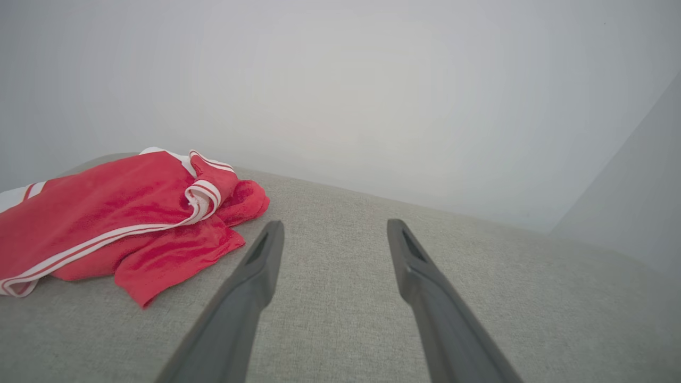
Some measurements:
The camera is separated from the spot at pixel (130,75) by 50.3 cm.
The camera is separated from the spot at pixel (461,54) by 47.0 cm.
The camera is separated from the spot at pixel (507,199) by 64.7 cm.
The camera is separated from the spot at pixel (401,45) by 46.4 cm.
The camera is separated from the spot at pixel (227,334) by 6.2 cm.
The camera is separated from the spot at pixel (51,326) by 17.3 cm.
